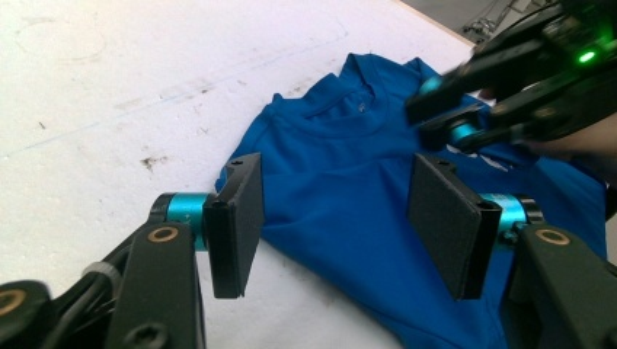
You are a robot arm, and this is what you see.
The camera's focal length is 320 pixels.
Camera-to-point 371,138 range? Reply in plain English. -> Looks like 24.1 cm.
Compute the depth of the shirt seen at 342,146 in camera coordinates. Reply in plain English. -> Looks like 22.5 cm.
For the log: distance between point 281,252 and the shirt seen at 342,146? Reply in plain English. -> Roughly 9.5 cm in a straight line.
Would you say point 141,51 is behind point 185,18, depth-wise, from the camera's view? Return a boolean. -> false
is the camera less than 2.8 cm away from point 523,327
Return a boolean. -> false
Which is further into the scene, point 281,252 or point 518,266? Reply in plain English. -> Point 281,252 is the more distant one.
Depth reading at point 163,137? Reply in plain English. -> About 18.8 cm from the camera.
